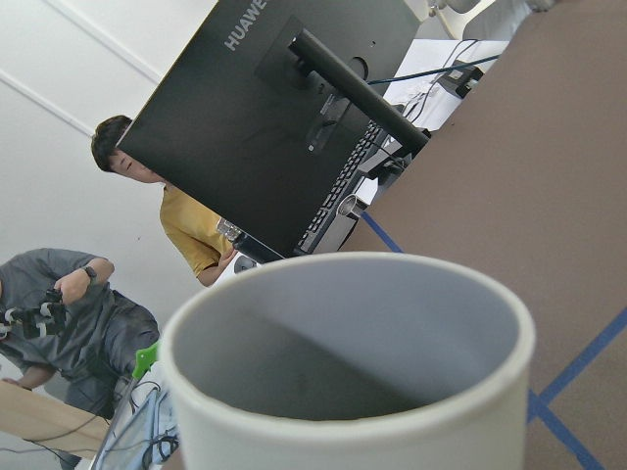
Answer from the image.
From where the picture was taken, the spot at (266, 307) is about 5.8 inches away.
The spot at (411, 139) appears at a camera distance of 28.9 inches.
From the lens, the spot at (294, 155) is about 29.3 inches away.
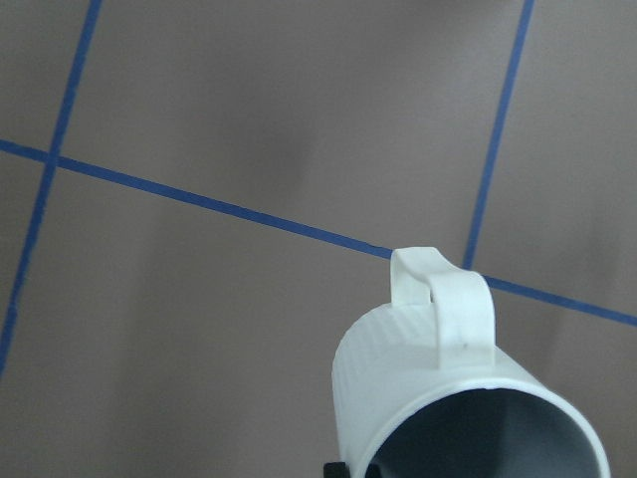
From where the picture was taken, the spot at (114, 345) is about 16.7 inches away.
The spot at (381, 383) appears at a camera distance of 6.5 inches.
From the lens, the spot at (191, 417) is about 17.0 inches away.
